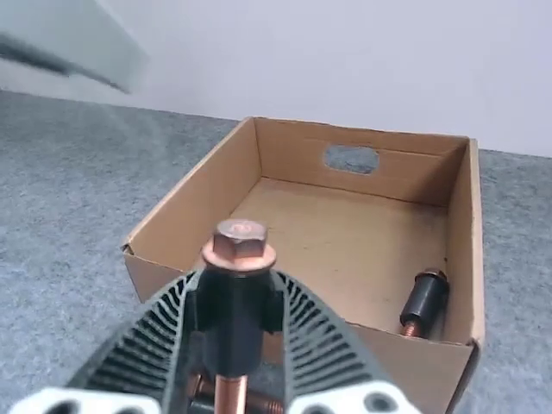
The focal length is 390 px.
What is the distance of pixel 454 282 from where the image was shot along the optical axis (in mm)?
232

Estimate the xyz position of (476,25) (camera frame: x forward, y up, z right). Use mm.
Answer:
(352, 164, 176)

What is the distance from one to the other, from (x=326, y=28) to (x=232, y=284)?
367mm

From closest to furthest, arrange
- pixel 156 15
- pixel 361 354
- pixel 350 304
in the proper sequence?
pixel 361 354, pixel 350 304, pixel 156 15

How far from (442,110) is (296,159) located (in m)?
0.168

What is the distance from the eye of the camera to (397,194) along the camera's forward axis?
1.114 ft

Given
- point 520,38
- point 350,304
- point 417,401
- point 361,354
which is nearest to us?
point 361,354

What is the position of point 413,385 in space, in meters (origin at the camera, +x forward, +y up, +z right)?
(0.184, -0.084, 0.062)

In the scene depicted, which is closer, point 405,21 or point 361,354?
point 361,354

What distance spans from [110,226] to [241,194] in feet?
0.401

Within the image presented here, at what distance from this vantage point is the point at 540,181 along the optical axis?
36.0 cm

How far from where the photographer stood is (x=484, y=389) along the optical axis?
0.200 m

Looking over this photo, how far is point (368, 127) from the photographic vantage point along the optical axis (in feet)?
1.461

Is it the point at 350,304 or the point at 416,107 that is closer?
the point at 350,304

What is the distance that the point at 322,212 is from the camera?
334 mm

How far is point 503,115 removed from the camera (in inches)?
15.16

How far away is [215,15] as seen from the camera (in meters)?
0.439

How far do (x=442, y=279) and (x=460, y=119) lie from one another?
22.4cm

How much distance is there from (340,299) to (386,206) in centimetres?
11.2

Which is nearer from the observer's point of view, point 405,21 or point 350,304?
point 350,304

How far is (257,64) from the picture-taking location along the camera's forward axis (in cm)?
45.5

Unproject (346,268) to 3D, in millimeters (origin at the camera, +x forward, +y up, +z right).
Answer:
(277, -44, 46)

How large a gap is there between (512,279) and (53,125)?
1.906ft
